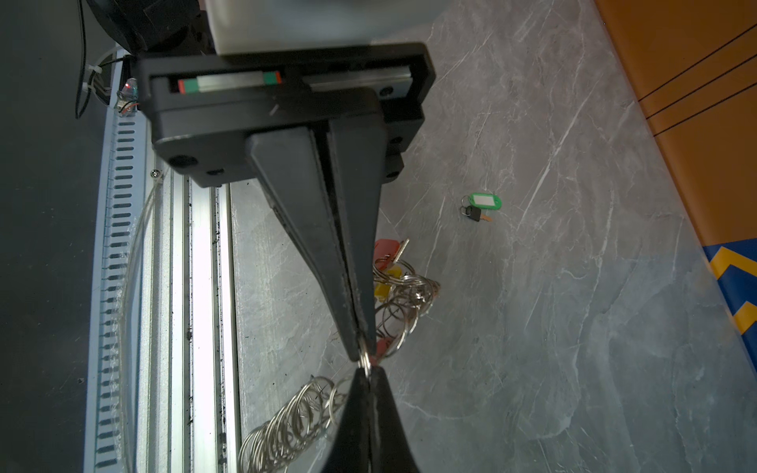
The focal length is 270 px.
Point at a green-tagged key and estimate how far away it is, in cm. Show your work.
Location: (485, 201)
Opposite edges: (468, 199), (501, 203)
Span in the image = sqrt((501 - 468)**2 + (203 - 199)**2) = 33 px
Actual span ~ 5.0 cm
Distance from the camera = focal length * actual span / span in the image = 270 * 5.0 / 33 = 40.9 cm
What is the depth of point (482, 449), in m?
0.30
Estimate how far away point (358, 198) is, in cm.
9.2
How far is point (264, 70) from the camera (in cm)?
8.8
